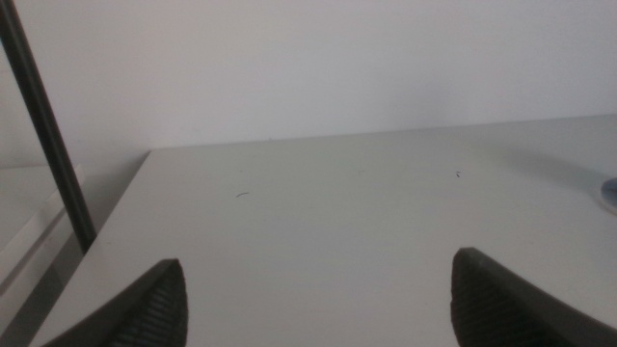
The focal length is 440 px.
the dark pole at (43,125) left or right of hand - Left.
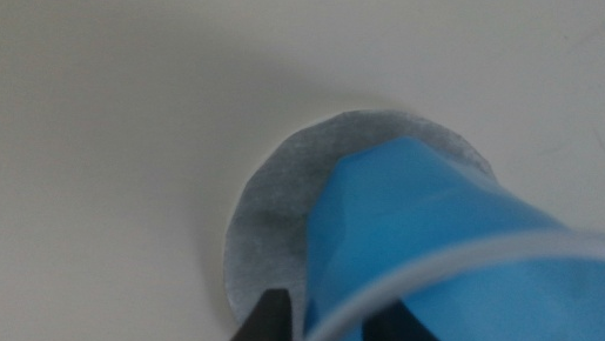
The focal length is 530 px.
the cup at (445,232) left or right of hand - Right.
